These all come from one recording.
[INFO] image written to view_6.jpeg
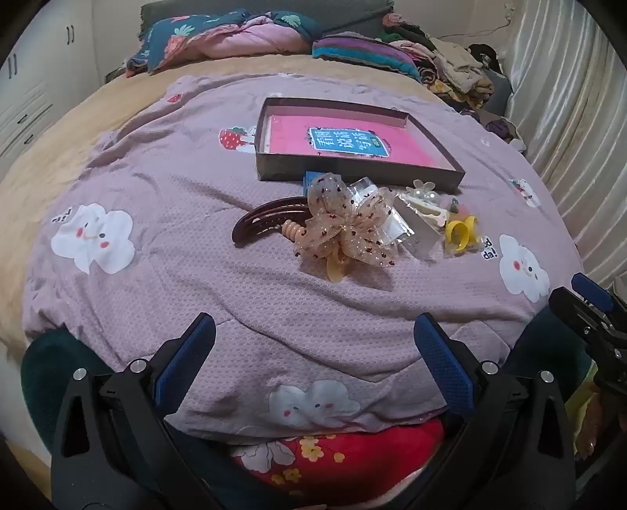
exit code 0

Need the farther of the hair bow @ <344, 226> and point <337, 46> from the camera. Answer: point <337, 46>
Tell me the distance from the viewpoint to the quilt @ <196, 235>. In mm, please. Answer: 221
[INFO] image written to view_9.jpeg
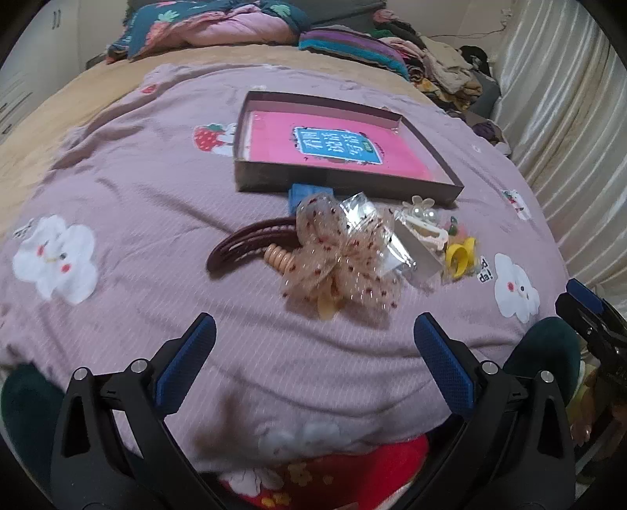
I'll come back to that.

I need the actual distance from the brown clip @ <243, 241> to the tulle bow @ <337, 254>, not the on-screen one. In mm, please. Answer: 74
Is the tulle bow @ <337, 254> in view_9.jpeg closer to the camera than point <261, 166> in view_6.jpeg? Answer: Yes.
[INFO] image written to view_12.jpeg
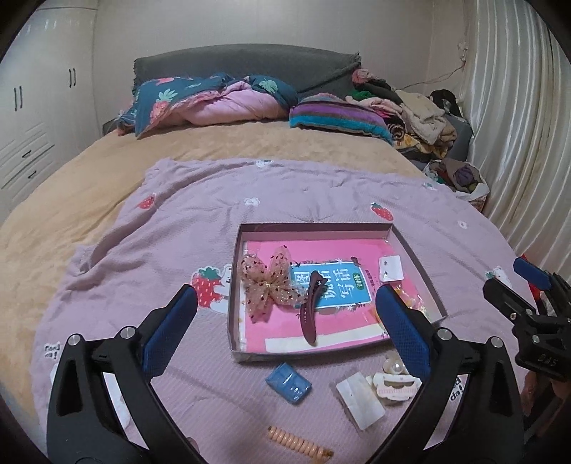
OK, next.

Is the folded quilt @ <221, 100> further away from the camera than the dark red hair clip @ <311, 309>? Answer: Yes.
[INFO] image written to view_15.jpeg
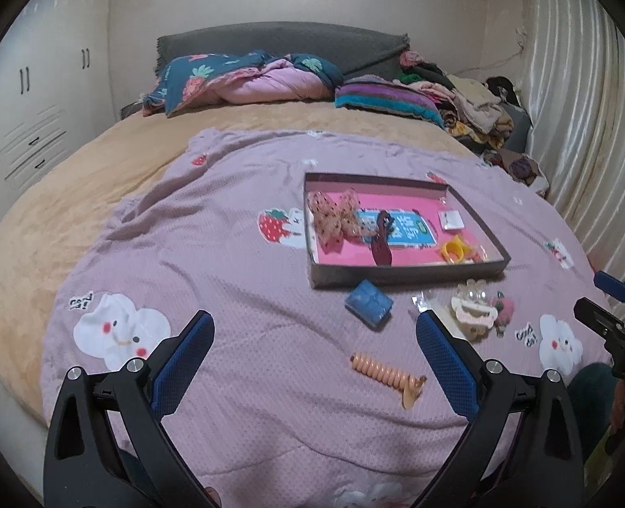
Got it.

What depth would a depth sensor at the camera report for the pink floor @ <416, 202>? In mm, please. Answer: 442
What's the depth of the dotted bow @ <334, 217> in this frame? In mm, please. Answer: 338
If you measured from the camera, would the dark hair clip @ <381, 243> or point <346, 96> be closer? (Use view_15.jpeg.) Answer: dark hair clip @ <381, 243>
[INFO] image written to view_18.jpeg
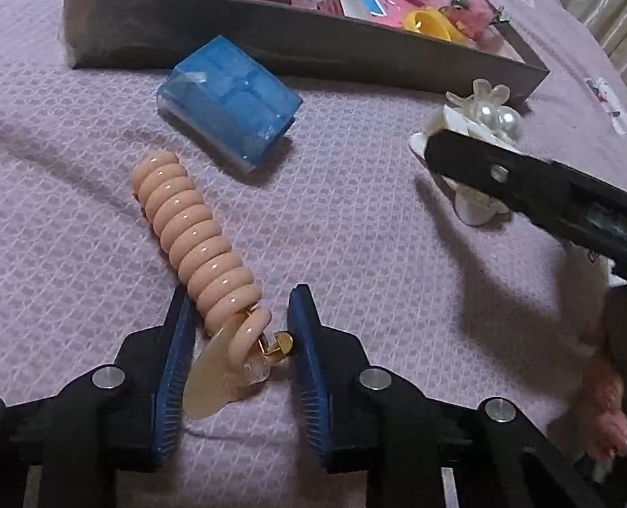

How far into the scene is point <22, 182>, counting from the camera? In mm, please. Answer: 104
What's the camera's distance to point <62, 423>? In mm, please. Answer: 60
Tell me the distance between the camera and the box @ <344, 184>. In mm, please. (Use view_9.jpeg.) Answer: 253
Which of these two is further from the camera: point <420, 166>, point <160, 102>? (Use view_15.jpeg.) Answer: point <160, 102>
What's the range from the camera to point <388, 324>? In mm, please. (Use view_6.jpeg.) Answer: 200
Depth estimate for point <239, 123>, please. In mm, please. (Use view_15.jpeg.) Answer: 807
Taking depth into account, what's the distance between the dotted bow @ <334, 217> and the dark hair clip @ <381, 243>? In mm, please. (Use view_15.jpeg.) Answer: 74
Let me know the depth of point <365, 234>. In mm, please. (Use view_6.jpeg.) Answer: 210
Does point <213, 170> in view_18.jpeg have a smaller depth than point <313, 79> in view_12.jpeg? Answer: Yes.
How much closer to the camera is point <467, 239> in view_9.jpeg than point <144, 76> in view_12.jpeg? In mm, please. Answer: 1145
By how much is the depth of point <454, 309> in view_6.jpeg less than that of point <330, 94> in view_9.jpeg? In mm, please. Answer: 259
